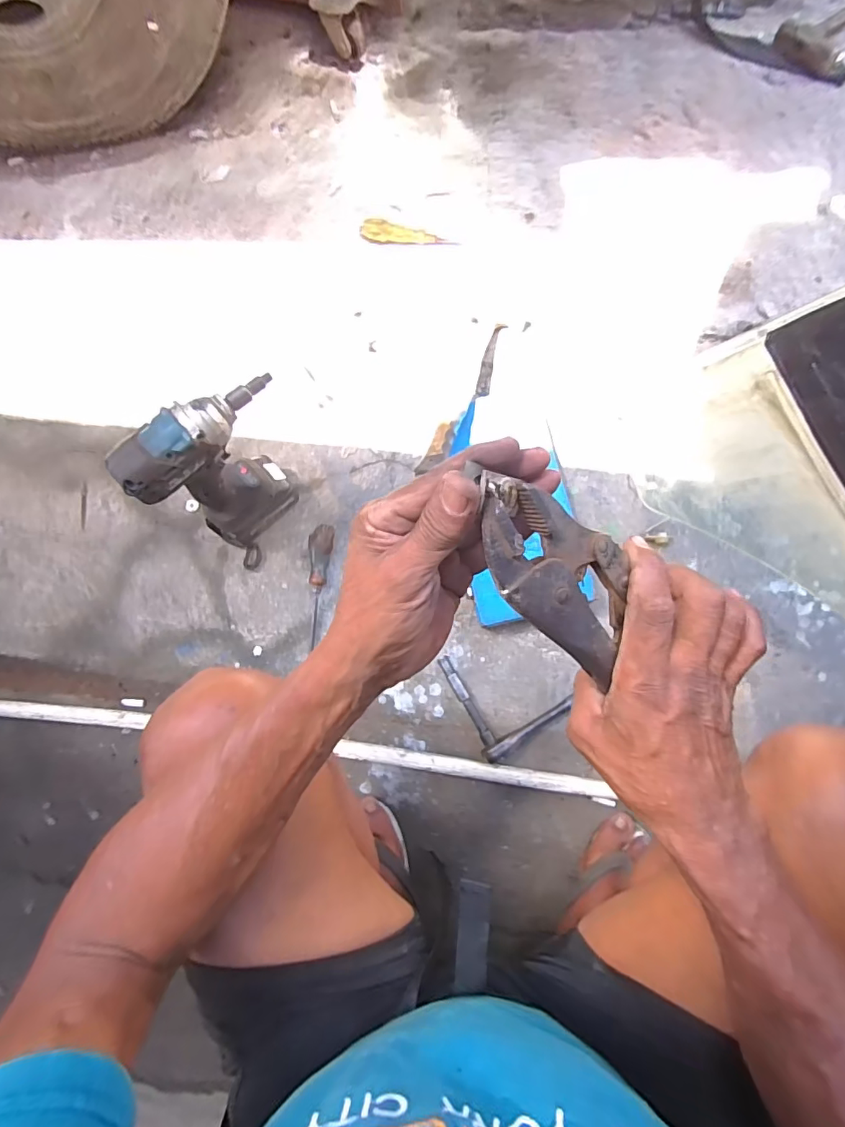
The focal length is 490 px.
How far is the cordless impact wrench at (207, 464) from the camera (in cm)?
59.1
